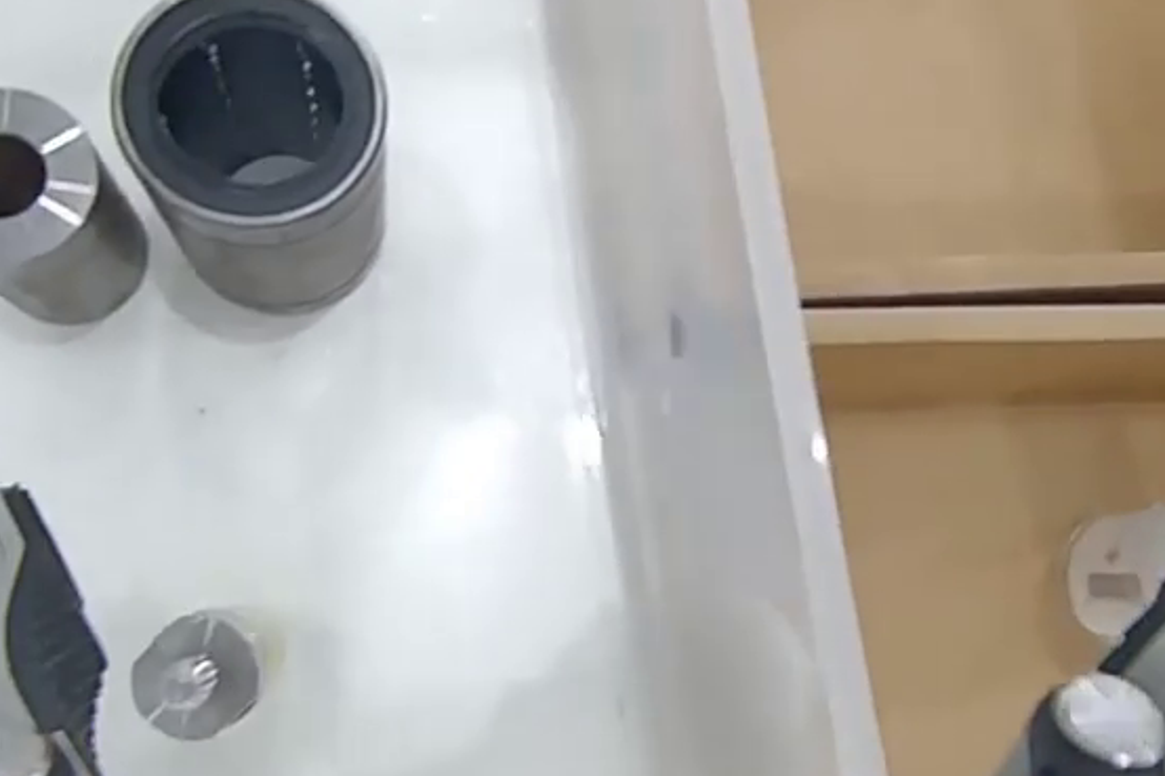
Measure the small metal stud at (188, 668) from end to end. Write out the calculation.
Real size ≈ 2.4 cm
Edge pixels: (160, 635), (235, 723)
Size in the image = √((235 − 160)² + (723 − 635)²) = 116 px
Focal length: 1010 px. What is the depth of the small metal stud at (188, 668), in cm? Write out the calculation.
Distance = focal length × real size / size in the image = 1010 × 2.4 / 116 = 20.9 cm
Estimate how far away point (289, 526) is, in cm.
25.3
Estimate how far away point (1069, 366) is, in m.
0.25
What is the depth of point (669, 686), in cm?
26.0
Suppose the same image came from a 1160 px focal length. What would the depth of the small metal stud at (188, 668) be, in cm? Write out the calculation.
Distance = focal length × real size / size in the image = 1160 × 2.4 / 116 = 24.0 cm
